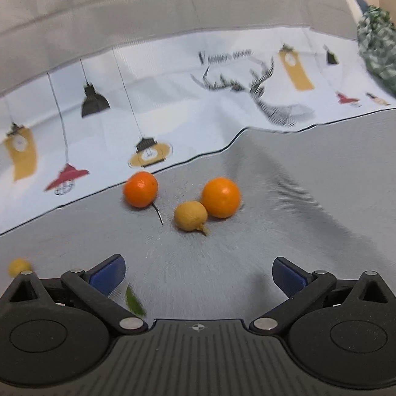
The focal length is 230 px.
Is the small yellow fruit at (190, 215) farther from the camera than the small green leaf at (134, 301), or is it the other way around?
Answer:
small yellow fruit
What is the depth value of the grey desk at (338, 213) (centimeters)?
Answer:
18.9
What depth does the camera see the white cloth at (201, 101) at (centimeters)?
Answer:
40.0
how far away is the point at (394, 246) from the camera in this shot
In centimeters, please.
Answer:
15.1
